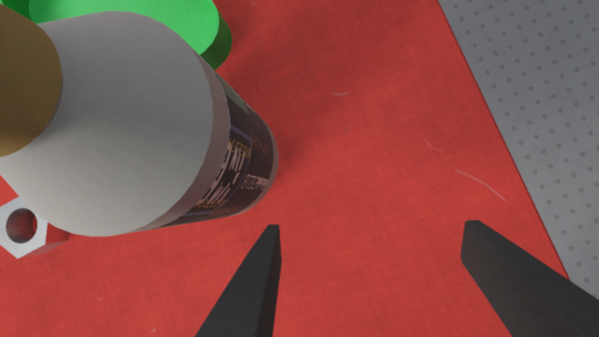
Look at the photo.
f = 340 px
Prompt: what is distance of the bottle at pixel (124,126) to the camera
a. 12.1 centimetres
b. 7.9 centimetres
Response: b

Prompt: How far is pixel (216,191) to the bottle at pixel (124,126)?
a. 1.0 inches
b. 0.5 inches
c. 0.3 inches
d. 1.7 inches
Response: d

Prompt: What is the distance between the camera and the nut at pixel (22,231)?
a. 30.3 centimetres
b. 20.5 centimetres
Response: b

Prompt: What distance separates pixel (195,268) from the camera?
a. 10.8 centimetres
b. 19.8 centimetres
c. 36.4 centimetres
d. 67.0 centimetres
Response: b

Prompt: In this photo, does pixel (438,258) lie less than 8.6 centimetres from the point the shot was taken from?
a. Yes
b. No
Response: b

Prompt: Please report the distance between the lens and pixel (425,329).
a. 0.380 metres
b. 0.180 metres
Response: b

